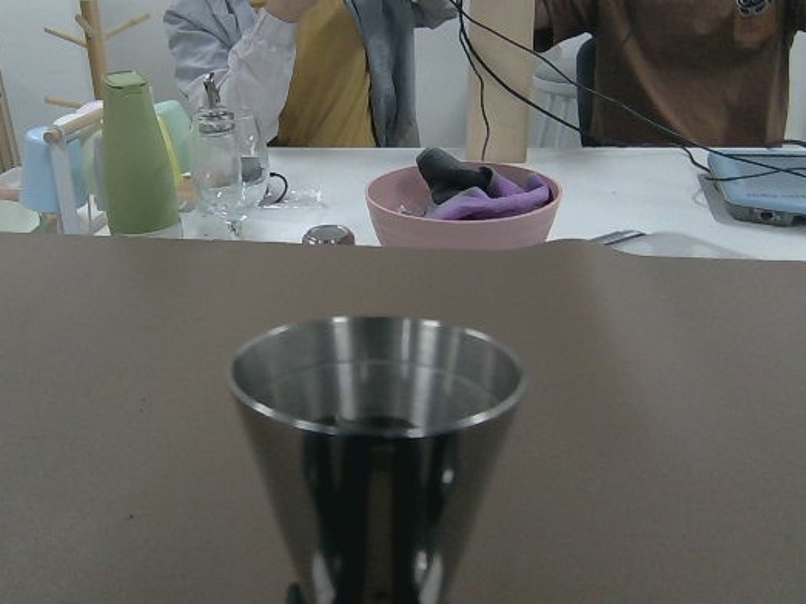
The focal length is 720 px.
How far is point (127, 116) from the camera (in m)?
0.667
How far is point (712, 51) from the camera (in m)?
1.350
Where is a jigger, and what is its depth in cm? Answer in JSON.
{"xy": [345, 479], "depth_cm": 16.4}
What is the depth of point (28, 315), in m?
0.515
